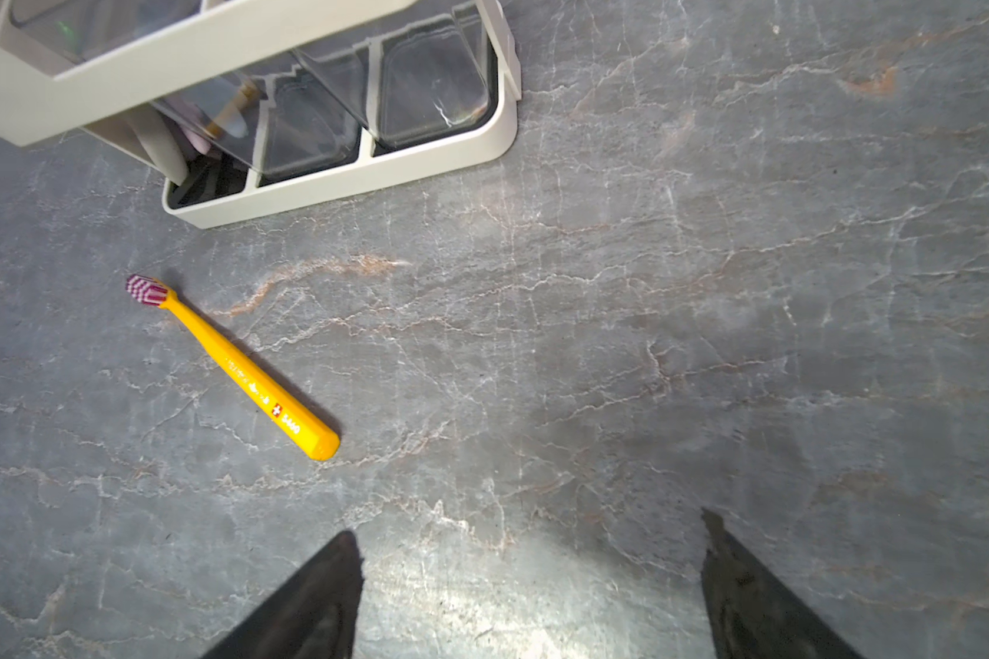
the yellow toothbrush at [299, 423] depth:
0.193 m
the yellow toothbrush side-to-side offset from the gripper axis:
left 0.113 m
